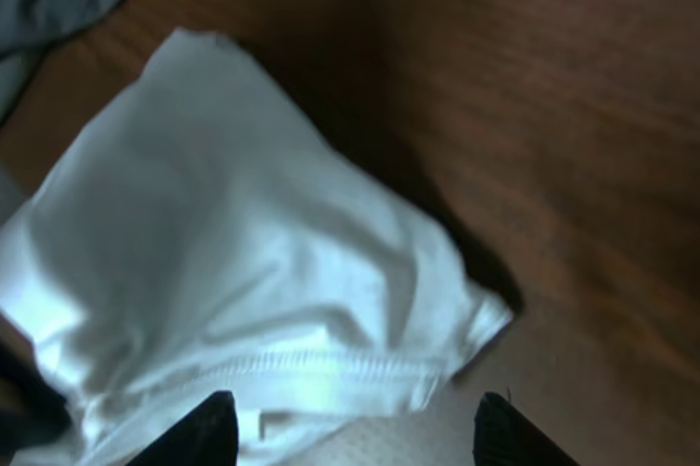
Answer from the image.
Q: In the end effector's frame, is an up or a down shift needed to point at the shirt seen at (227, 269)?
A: down
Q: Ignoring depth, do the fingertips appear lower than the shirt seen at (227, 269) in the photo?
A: yes
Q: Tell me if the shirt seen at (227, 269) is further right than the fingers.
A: no
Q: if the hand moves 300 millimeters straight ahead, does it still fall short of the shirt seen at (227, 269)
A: no
